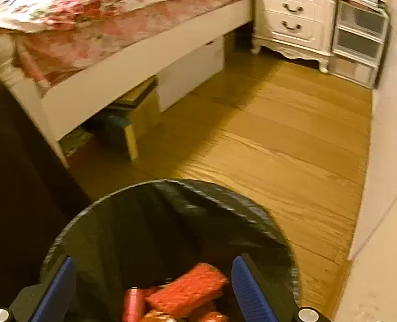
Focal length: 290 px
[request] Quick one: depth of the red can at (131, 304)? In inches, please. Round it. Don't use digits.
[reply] eleven inches
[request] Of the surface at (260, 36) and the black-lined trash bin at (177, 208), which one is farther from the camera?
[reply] the surface at (260, 36)
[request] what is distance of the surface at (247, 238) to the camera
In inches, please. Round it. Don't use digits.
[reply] twelve inches
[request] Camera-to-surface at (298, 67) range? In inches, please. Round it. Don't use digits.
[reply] sixty-six inches
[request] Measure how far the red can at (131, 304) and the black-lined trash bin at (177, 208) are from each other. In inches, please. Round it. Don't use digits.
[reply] five inches
